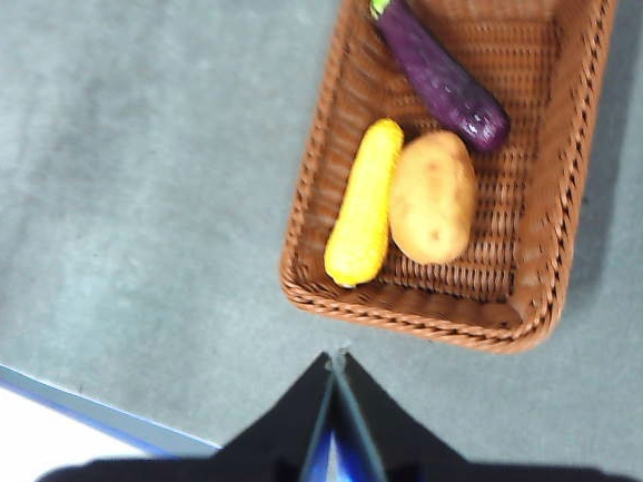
Prompt: How big is the potato along its longest side (cm)? Just the number.
Response: 8.9

Prompt: width of the potato (cm)? Just the number.
Response: 5.7

Prompt: How far is the potato @ column 433, row 195 located from the yellow vegetable @ column 356, row 249 (cm)? Just the number.
Response: 6.7

Prompt: Based on this photo, what's the distance between the basket @ column 536, row 52 and the purple eggplant @ column 460, row 102 (cm)? Just the number.
Response: 8.7

Prompt: If I'm looking through this camera, how far away is the basket (cm)? Just the number.
Response: 38.5

